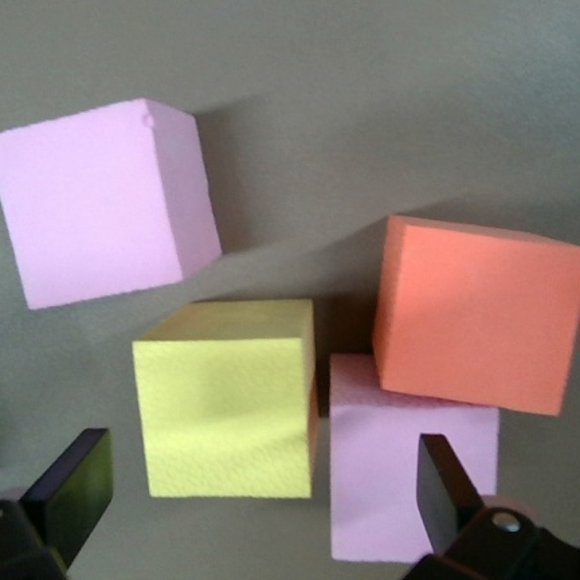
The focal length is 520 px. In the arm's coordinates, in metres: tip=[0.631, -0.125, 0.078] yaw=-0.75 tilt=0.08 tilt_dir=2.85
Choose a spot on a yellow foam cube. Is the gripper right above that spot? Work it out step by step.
Yellow foam cube: pixel (223, 368)
Where the gripper would land: (273, 431)
Gap right in the picture ≈ -0.017 m
Gap up in the picture ≈ 0.024 m
Picture right, in the arm's axes = (cos(yaw), sin(yaw)) = (cos(-0.75), sin(-0.75)) = (0.732, -0.682)
Picture up, in the arm's axes = (-sin(yaw), cos(yaw)) = (0.682, 0.732)
Move = gap right × picture right + gap up × picture up = -0.017 × (0.732, -0.682) + 0.024 × (0.682, 0.732) = (0.004, 0.029) m
Goal = tip + move = (0.631, -0.125) + (0.004, 0.029) = (0.635, -0.096) m
Distance to move = √(0.004² + 0.029²) = 0.029 m
Lined up (within 0.02 m)? 0.029 ≥ 0.02, so no
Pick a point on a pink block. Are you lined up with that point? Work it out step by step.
Pink block: pixel (101, 187)
Where the gripper would land: (273, 431)
Gap right in the picture ≈ -0.058 m
Gap up in the picture ≈ 0.087 m
Picture right, in the arm's axes = (cos(yaw), sin(yaw)) = (cos(-0.75), sin(-0.75)) = (0.732, -0.682)
Picture up, in the arm's axes = (-sin(yaw), cos(yaw)) = (0.682, 0.732)
Move = gap right × picture right + gap up × picture up = -0.058 × (0.732, -0.682) + 0.087 × (0.682, 0.732) = (0.017, 0.103) m
Goal = tip + move = (0.631, -0.125) + (0.017, 0.103) = (0.648, -0.022) m
Distance to move = √(0.017² + 0.103²) = 0.104 m
Lined up (within 0.02 m)? 0.104 ≥ 0.02, so no
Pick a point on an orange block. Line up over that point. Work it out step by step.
Orange block: pixel (479, 304)
Where the gripper would land: (273, 431)
Gap right in the picture ≈ 0.072 m
Gap up in the picture ≈ 0.045 m
Picture right, in the arm's axes = (cos(yaw), sin(yaw)) = (cos(-0.75), sin(-0.75)) = (0.732, -0.682)
Picture up, in the arm's axes = (-sin(yaw), cos(yaw)) = (0.682, 0.732)
Move = gap right × picture right + gap up × picture up = 0.072 × (0.732, -0.682) + 0.045 × (0.682, 0.732) = (0.083, -0.016) m
Goal = tip + move = (0.631, -0.125) + (0.083, -0.016) = (0.714, -0.141) m
Distance to move = √(0.083² + (-0.016)²) = 0.085 m
Lined up to begin with (within 0.02 m)? 0.085 ≥ 0.02, so no
